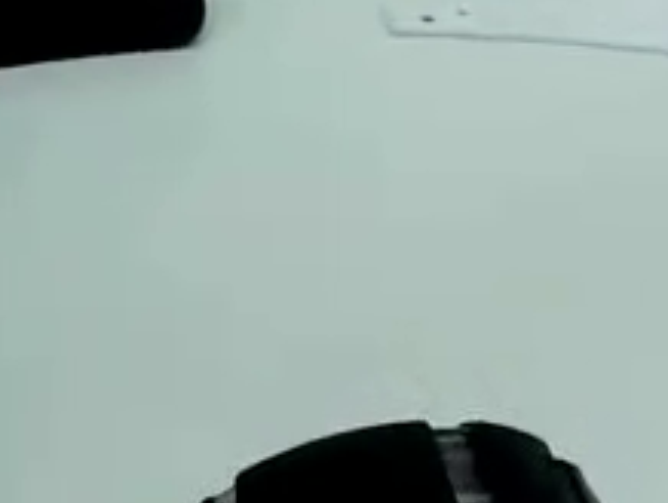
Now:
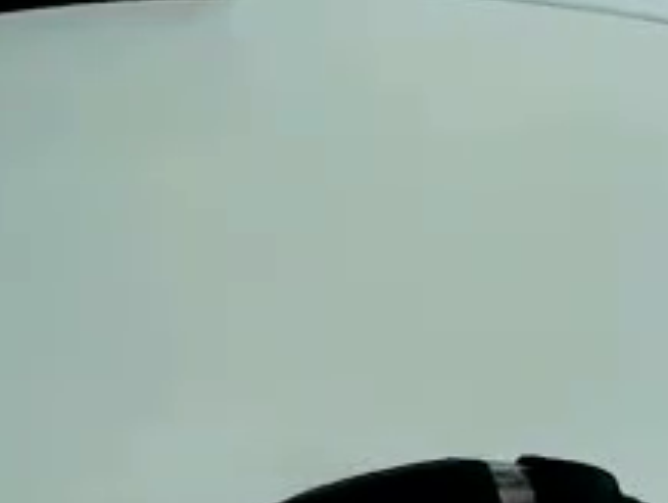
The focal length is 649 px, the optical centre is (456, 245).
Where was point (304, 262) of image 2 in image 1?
[282, 291]
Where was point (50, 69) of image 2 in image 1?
[36, 123]
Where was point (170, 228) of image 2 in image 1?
[155, 266]
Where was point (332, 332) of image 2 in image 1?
[310, 354]
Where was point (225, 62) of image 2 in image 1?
[201, 111]
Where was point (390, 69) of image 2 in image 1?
[359, 109]
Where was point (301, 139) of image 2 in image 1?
[276, 179]
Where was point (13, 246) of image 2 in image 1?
[8, 288]
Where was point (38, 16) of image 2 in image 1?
[22, 74]
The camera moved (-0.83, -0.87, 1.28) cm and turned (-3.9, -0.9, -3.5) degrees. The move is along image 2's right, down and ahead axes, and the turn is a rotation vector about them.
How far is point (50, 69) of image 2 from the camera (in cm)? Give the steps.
Same point in image 1: (36, 123)
Lens distortion: too large to triangulate
Estimated depth ≈ 28.6 cm
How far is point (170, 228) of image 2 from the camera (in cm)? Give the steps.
Same point in image 1: (155, 266)
Lens distortion: too large to triangulate
Estimated depth ≈ 22.6 cm
